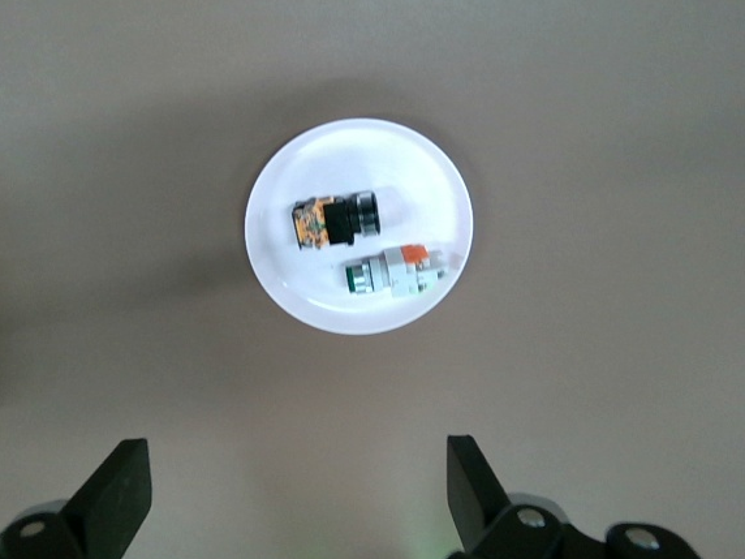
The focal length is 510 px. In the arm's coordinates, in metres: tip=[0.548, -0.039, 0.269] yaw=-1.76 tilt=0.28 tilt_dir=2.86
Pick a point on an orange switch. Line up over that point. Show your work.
Orange switch: pixel (336, 219)
Going straight down, the gripper lands at: (321, 215)
Gap right in the picture ~ 0.012 m
Gap up in the picture ~ -0.003 m
Picture right, in the arm's axes = (cos(yaw), sin(yaw)) = (cos(-1.76), sin(-1.76)) = (-0.188, -0.982)
Picture up, in the arm's axes = (-sin(yaw), cos(yaw)) = (0.982, -0.188)
Move = gap right * picture right + gap up * picture up = 0.012 * (-0.188, -0.982) + (-0.003) * (0.982, -0.188) = (-0.005, -0.011) m
Target = tip + move = (0.548, -0.039) + (-0.005, -0.011) = (0.543, -0.050) m
Distance to move = sqrt((-0.005)**2 + (-0.011)**2) = 0.012 m
Lined up before the move (within 0.02 m)? 0.012 < 0.02, so yes
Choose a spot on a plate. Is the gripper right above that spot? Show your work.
Plate: pixel (420, 184)
Going straight down, the gripper lands at: (321, 215)
Gap right in the picture ~ 0.080 m
Gap up in the picture ~ 0.018 m
Picture right, in the arm's axes = (cos(yaw), sin(yaw)) = (cos(-1.76), sin(-1.76)) = (-0.188, -0.982)
Picture up, in the arm's axes = (-sin(yaw), cos(yaw)) = (0.982, -0.188)
Move = gap right * picture right + gap up * picture up = 0.080 * (-0.188, -0.982) + 0.018 * (0.982, -0.188) = (0.003, -0.082) m
Target = tip + move = (0.548, -0.039) + (0.003, -0.082) = (0.551, -0.121) m
Distance to move = sqrt(0.003**2 + (-0.082)**2) = 0.082 m
Lined up (within 0.02 m)? 0.082 >= 0.02, so no
